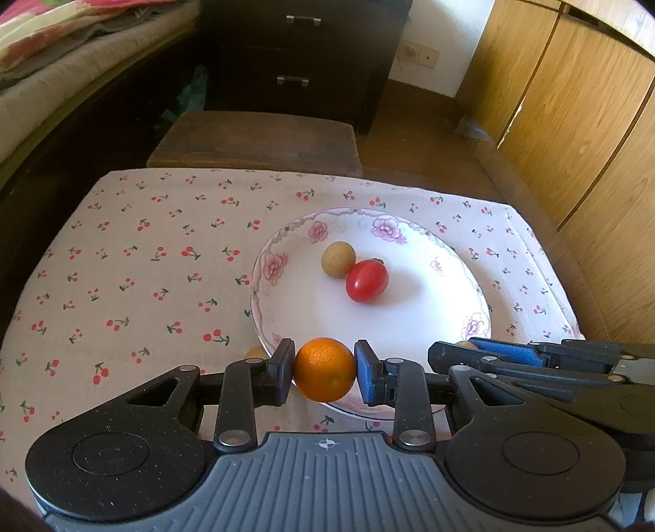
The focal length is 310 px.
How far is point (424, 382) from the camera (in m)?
0.089
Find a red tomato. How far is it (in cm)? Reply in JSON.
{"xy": [367, 279], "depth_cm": 22.7}
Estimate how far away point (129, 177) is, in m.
0.300
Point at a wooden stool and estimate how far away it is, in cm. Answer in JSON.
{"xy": [203, 139], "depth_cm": 35.8}
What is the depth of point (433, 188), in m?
0.844
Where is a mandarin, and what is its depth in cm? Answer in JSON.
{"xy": [324, 366], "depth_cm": 13.3}
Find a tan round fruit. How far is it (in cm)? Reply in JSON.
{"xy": [337, 259], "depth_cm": 24.0}
